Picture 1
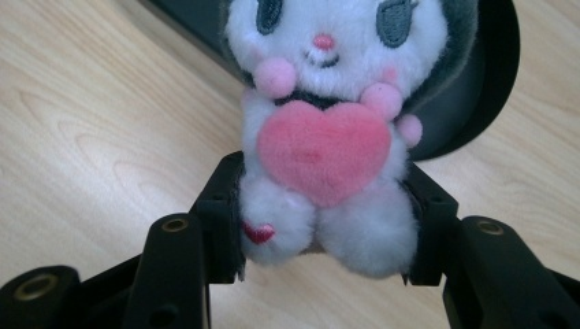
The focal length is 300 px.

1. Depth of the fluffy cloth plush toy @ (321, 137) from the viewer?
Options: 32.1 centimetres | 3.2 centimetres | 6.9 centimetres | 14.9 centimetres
6.9 centimetres
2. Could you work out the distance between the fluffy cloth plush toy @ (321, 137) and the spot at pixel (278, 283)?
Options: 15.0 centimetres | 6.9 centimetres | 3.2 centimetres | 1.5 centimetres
15.0 centimetres
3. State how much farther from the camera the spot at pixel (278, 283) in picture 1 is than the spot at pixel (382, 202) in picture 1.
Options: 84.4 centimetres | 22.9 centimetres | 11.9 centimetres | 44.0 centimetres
11.9 centimetres
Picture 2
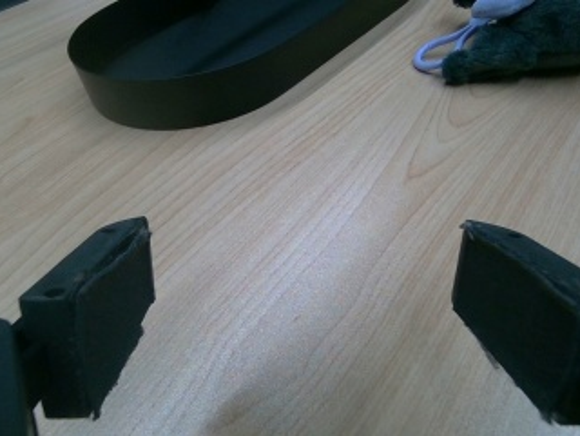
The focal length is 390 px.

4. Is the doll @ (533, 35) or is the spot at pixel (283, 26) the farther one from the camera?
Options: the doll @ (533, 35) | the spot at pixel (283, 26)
the spot at pixel (283, 26)
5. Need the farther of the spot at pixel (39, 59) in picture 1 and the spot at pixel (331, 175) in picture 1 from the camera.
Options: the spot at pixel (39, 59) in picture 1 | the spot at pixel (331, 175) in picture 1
the spot at pixel (39, 59) in picture 1
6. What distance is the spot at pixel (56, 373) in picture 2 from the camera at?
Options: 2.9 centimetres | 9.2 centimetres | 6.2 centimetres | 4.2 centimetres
6.2 centimetres
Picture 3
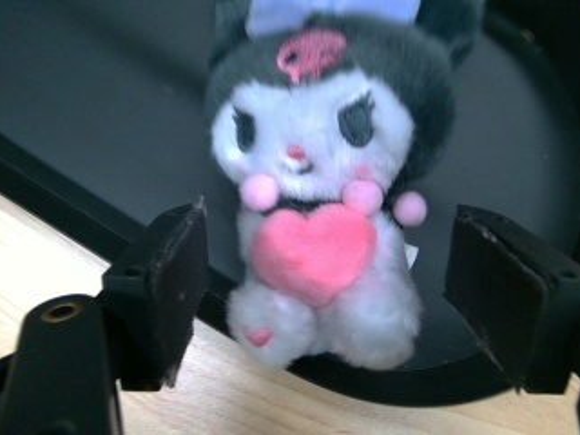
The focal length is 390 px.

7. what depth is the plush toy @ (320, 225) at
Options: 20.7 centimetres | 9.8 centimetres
9.8 centimetres
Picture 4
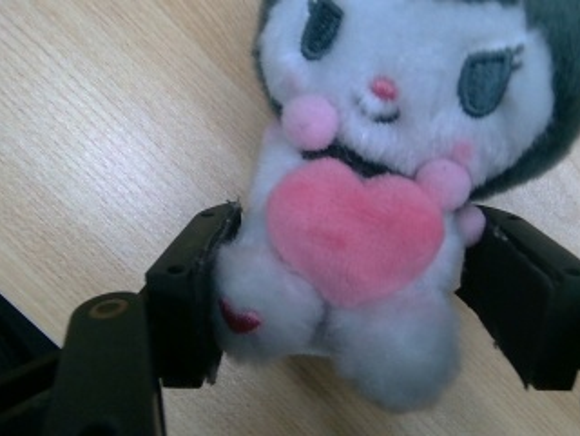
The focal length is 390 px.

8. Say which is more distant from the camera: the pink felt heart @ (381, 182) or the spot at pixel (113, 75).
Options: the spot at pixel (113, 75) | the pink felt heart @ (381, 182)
the spot at pixel (113, 75)
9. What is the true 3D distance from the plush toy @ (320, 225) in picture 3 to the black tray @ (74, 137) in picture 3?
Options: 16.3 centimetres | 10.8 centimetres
10.8 centimetres
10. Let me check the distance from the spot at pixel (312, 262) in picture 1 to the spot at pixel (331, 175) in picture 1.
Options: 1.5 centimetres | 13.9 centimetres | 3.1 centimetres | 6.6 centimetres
13.9 centimetres
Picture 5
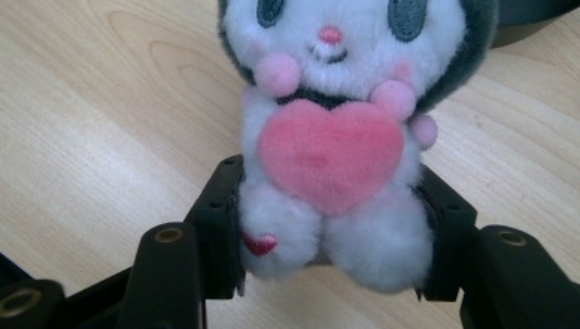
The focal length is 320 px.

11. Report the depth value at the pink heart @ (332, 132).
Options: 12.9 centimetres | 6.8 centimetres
6.8 centimetres
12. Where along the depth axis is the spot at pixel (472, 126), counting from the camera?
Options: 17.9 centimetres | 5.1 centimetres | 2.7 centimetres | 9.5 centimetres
17.9 centimetres
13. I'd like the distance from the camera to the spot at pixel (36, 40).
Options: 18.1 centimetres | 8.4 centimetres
18.1 centimetres
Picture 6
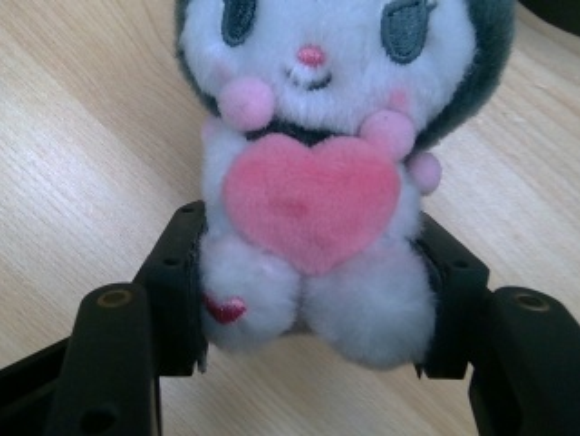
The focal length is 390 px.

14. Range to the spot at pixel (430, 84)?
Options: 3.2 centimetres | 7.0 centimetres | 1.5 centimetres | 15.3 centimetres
7.0 centimetres
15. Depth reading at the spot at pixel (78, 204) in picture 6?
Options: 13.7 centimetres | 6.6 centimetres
13.7 centimetres
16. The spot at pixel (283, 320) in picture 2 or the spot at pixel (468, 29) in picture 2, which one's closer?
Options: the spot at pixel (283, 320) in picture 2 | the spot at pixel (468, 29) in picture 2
the spot at pixel (283, 320) in picture 2
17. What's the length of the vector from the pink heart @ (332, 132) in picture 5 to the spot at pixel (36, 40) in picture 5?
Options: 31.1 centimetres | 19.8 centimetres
19.8 centimetres
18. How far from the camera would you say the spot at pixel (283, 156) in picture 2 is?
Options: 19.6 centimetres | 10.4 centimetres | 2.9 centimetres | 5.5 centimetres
19.6 centimetres
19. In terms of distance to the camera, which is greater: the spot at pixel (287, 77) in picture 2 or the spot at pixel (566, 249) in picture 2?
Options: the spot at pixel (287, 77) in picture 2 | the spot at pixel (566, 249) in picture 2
the spot at pixel (287, 77) in picture 2
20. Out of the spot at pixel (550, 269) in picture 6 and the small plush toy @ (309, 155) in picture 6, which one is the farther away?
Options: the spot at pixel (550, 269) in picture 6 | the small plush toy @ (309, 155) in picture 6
the spot at pixel (550, 269) in picture 6
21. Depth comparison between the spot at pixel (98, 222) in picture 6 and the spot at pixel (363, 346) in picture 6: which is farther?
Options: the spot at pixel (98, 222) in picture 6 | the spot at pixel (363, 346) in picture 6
the spot at pixel (98, 222) in picture 6
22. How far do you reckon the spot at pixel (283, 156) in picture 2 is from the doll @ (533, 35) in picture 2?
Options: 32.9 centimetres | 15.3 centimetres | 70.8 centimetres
15.3 centimetres
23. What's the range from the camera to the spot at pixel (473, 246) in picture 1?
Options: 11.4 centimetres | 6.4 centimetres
6.4 centimetres
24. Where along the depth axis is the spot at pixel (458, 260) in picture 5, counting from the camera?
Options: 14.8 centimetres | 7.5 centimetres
7.5 centimetres
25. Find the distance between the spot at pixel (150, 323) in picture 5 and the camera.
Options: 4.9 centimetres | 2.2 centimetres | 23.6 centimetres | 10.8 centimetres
4.9 centimetres
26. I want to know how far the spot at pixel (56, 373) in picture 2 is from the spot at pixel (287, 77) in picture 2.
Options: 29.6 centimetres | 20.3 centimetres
20.3 centimetres
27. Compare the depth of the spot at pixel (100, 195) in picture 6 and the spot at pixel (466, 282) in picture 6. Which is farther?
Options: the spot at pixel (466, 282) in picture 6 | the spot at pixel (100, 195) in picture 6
the spot at pixel (100, 195) in picture 6
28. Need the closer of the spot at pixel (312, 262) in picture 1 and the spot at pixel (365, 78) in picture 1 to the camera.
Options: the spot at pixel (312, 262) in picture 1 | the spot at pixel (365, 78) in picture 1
the spot at pixel (365, 78) in picture 1
